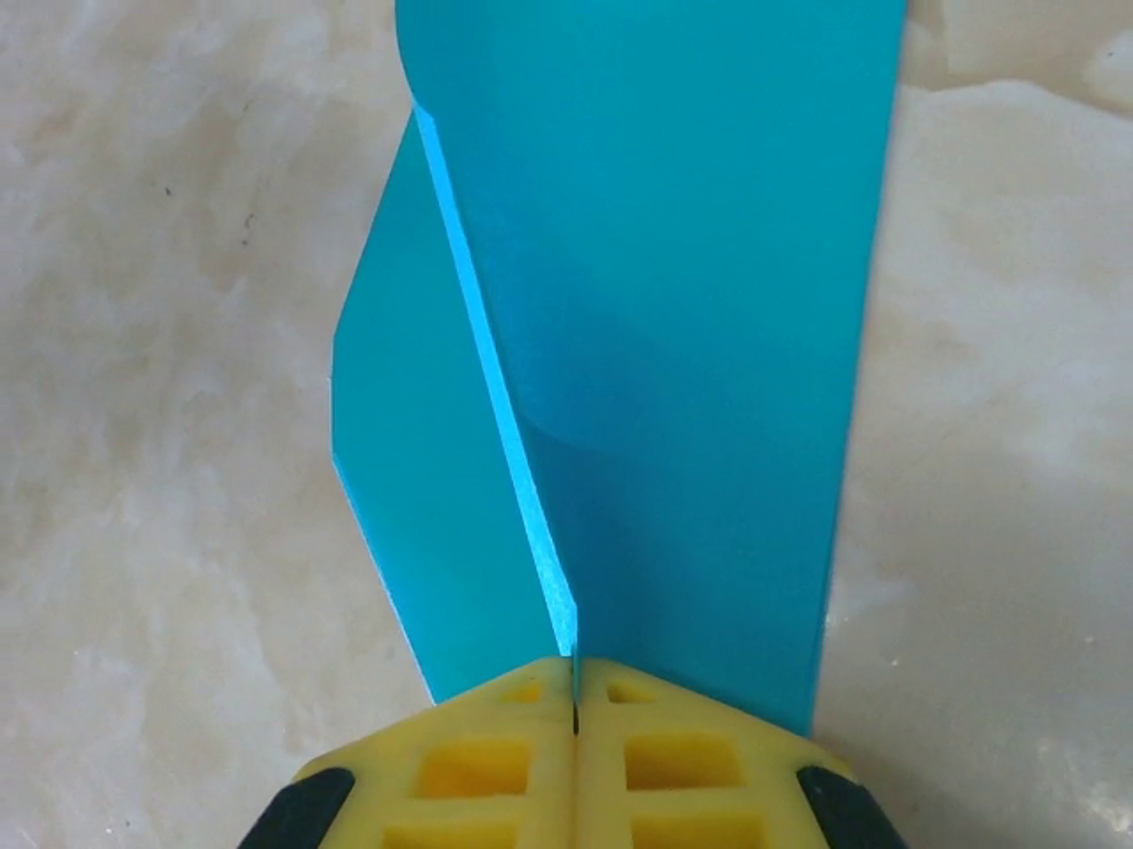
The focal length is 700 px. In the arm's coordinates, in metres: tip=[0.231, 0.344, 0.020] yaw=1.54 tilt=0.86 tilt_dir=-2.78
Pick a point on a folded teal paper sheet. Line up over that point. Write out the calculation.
Folded teal paper sheet: pixel (673, 319)
Spot straight below the gripper: (601, 692)
Offset right in the picture: about 0.015 m
Offset up in the picture: about 0.056 m
Picture right, in the arm's axes = (cos(yaw), sin(yaw)) = (cos(1.54), sin(1.54)) = (0.031, 1.000)
Picture up, in the arm's axes = (-sin(yaw), cos(yaw)) = (-1.000, 0.031)
Move = offset right * picture right + offset up * picture up = 0.015 * (0.031, 1.000) + 0.056 * (-1.000, 0.031) = (-0.056, 0.017) m
Goal = tip + move = (0.231, 0.344) + (-0.056, 0.017) = (0.175, 0.361) m
Distance to move = sqrt((-0.056)^2 + 0.017^2) = 0.059 m
Lined up to begin with (within 0.02 m)? 0.059 >= 0.02, so no
